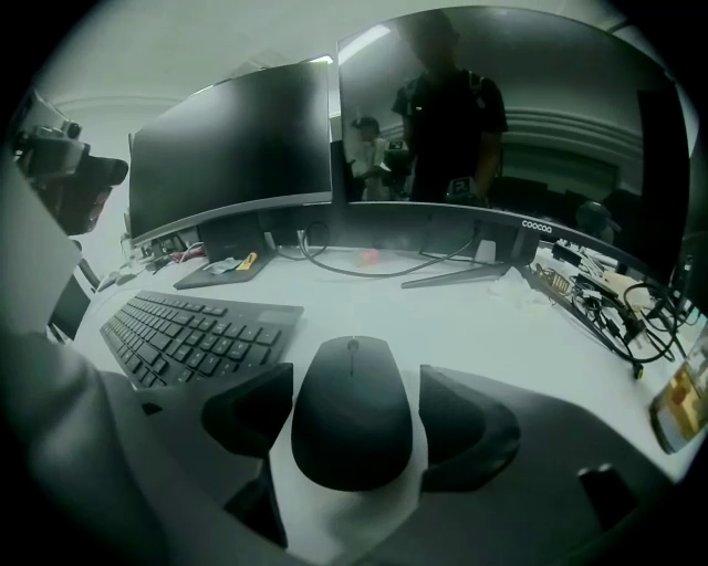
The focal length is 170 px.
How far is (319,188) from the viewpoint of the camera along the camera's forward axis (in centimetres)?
26.5

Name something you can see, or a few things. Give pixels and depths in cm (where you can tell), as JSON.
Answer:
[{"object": "black mouse", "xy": [352, 419], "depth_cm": 7.6}, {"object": "white desk", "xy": [487, 322], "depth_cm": 15.9}, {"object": "black keyboard", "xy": [194, 333]}]

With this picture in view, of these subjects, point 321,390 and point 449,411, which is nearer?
point 449,411

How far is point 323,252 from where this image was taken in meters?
0.410

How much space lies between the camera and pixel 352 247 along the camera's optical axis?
41.1cm

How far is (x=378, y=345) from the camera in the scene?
123 millimetres

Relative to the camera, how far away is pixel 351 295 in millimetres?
228

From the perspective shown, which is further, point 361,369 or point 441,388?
point 361,369

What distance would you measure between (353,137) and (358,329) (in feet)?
0.994

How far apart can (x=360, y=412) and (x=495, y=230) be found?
1.257 ft

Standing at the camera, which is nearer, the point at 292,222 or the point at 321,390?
the point at 321,390

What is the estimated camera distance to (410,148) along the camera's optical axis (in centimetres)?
19.9

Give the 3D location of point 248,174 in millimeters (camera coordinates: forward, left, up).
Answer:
(240, 193, 199)

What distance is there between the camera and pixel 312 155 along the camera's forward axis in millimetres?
246

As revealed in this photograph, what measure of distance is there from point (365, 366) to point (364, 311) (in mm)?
93

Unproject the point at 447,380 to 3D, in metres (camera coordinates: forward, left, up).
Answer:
(0.075, -0.049, -0.051)

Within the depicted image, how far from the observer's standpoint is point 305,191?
264 mm

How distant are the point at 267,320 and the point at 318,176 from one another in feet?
0.820
